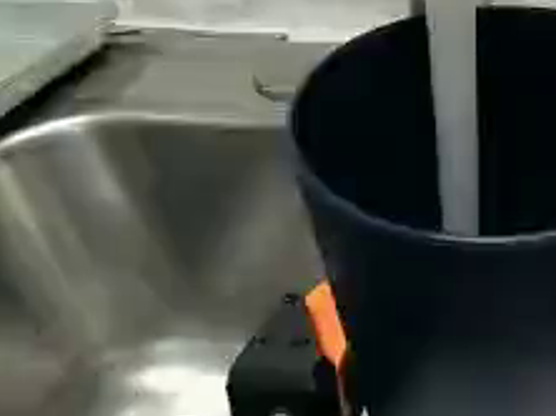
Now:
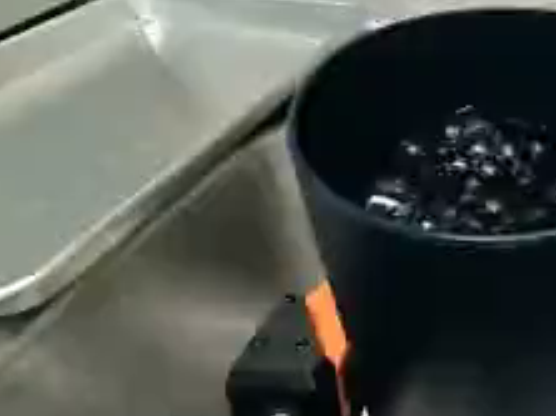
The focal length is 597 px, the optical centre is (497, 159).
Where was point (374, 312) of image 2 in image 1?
on the gripper
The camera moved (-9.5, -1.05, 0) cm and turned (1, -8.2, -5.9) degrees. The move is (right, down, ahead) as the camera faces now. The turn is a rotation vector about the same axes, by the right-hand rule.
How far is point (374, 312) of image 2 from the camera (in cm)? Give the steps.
In image 1: it moves with the camera, so can't triangulate
Depth: about 9.4 cm
